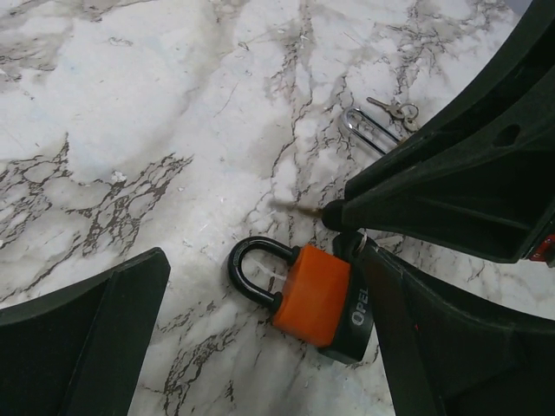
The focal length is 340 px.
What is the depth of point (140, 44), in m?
0.198
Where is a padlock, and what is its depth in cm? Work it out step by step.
Pixel: (323, 308)
Edge pixels: (282, 329), (325, 253)
Apparent size = sqrt((325 - 282)**2 + (329 - 253)**2) = 87 px
Real size ~ 4.2 cm
Depth = focal length * real size / apparent size = 340 * 4.2 / 87 = 16.4 cm
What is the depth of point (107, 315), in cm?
9.8
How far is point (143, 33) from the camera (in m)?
0.202
